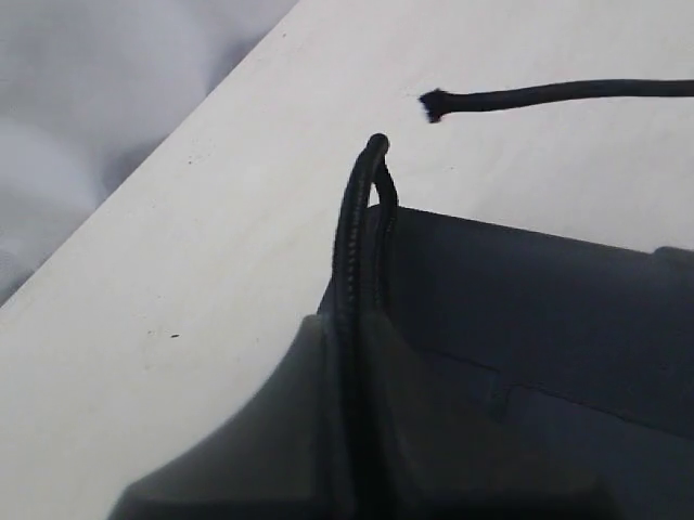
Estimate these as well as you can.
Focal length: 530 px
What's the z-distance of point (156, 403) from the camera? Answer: 31.4 centimetres
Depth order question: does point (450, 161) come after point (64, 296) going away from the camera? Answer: No
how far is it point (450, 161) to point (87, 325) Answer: 26.6 centimetres
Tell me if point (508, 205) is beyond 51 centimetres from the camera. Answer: No
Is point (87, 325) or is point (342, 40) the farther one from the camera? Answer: Point (342, 40)
